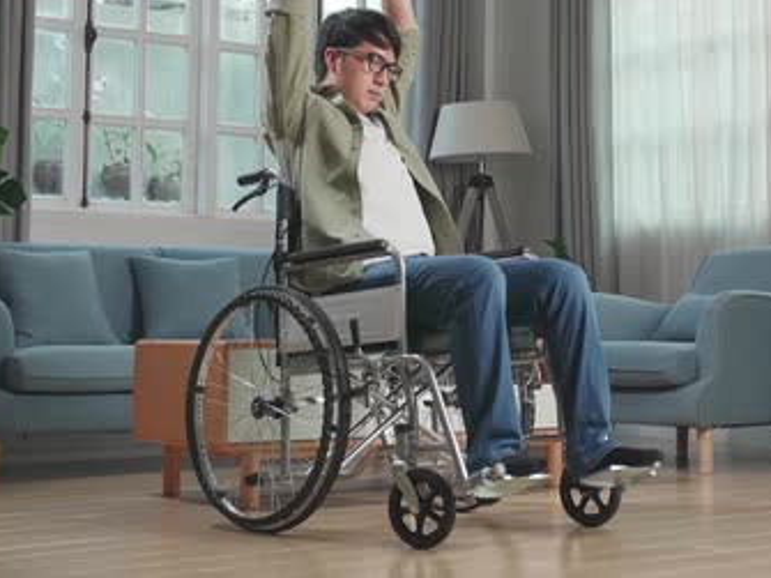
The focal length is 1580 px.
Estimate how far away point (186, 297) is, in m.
5.20
